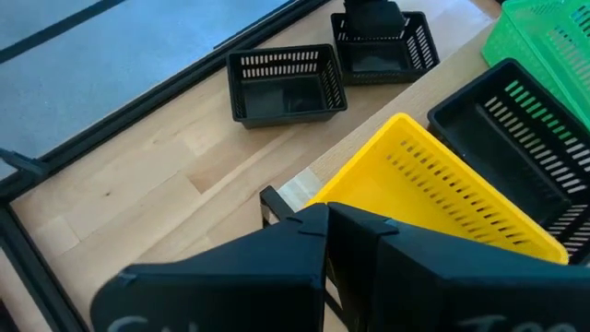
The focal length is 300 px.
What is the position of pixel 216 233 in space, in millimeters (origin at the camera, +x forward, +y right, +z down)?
(389, -106, 84)

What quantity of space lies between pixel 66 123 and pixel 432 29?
1440mm

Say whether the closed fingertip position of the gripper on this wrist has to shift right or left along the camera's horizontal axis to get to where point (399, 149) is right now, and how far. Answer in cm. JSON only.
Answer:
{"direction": "right", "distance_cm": 7.4}

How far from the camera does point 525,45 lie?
0.282 meters

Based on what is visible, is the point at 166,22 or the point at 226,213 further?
the point at 166,22

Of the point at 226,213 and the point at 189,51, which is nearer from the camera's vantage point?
the point at 226,213

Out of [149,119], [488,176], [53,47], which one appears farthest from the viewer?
[53,47]

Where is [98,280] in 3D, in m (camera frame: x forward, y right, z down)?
(0.357, -0.241, 0.135)

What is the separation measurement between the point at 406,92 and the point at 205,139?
0.912 feet

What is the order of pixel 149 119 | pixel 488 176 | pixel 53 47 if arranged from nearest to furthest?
pixel 488 176 < pixel 149 119 < pixel 53 47

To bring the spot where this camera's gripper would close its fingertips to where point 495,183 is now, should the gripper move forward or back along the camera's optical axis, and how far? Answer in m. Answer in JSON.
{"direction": "forward", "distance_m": 0.178}

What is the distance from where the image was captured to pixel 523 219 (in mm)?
209

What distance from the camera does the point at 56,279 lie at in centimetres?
35.0

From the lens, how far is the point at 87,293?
1.152 feet

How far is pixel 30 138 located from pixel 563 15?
1.677 m

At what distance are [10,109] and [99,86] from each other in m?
0.360

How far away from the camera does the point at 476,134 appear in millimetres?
303

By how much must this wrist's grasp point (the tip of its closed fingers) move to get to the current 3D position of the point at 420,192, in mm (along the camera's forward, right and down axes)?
(151, 98, 1)

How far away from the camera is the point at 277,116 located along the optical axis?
407mm

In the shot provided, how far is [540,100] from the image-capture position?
0.883ft

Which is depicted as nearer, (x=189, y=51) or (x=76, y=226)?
(x=76, y=226)

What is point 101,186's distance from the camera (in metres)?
0.395

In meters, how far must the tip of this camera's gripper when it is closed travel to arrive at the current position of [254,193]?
0.312

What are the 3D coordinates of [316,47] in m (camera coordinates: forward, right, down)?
(0.439, 0.028, -0.180)

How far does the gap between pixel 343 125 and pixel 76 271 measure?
401 millimetres

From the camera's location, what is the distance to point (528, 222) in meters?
0.208
